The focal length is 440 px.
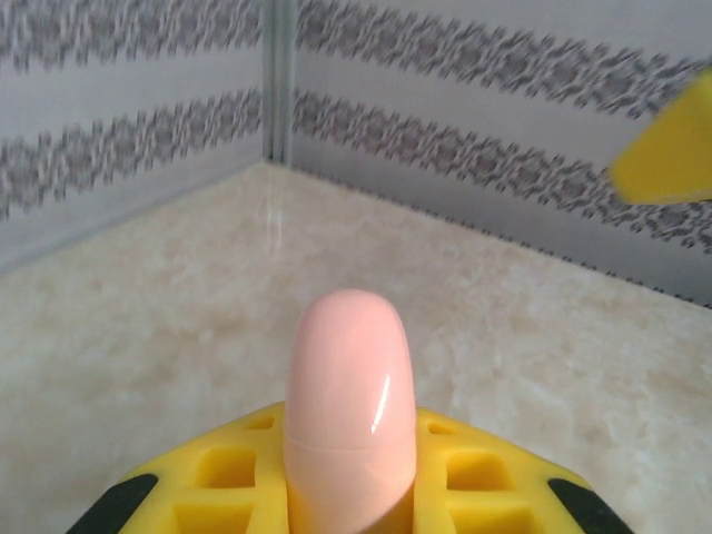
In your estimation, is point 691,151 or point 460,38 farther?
point 460,38

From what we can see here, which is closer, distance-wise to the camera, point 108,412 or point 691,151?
point 691,151

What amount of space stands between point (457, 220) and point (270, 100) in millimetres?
362

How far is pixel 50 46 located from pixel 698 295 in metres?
0.796

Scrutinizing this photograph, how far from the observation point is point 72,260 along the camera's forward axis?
1.471 feet

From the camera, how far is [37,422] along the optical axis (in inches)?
11.71

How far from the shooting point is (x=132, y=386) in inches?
12.97

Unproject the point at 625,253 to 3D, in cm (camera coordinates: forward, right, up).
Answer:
(58.0, 37.1, 2.3)

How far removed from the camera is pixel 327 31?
0.646m

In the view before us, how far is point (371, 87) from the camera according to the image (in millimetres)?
652

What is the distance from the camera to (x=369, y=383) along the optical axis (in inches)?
2.42

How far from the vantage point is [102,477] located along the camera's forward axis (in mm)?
271

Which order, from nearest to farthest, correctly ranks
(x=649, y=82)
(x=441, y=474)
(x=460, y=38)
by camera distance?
(x=441, y=474)
(x=649, y=82)
(x=460, y=38)

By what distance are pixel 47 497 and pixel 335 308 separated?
288 millimetres

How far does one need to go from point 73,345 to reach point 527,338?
40.6 centimetres

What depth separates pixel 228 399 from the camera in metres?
0.330

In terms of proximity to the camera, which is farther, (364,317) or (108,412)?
(108,412)

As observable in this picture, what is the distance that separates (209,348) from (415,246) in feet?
0.933

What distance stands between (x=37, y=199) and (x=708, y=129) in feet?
1.803

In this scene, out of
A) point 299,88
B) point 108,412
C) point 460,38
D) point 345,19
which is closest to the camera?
point 108,412

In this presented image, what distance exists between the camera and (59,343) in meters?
0.357

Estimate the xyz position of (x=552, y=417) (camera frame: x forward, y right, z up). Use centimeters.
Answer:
(34.7, 16.3, -11.7)

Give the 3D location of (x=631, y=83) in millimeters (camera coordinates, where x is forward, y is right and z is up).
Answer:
(496, 324, 214)
